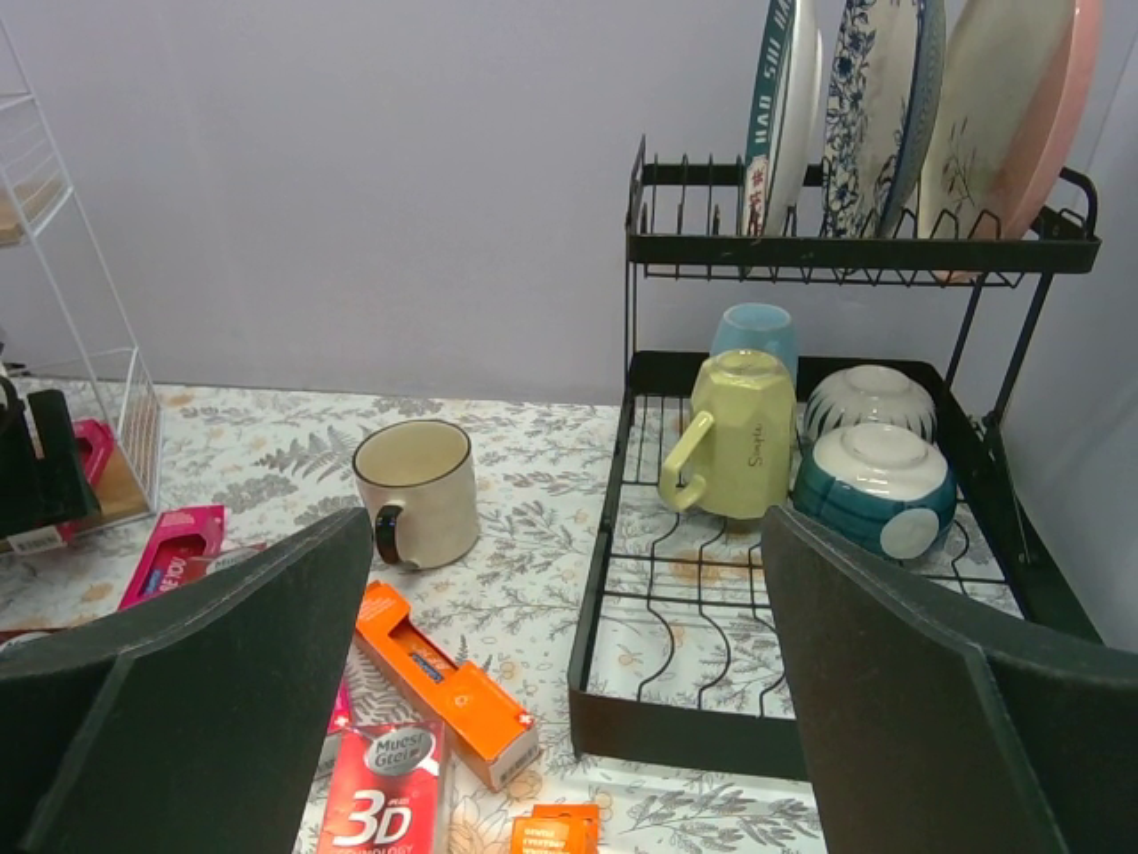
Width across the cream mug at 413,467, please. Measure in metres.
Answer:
0.083 metres
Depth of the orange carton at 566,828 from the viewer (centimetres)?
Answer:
34.7 centimetres
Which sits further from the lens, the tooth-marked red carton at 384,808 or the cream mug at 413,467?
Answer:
The cream mug
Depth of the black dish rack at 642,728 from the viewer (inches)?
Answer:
14.4 inches
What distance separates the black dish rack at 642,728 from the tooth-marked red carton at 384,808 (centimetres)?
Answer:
13.6 centimetres
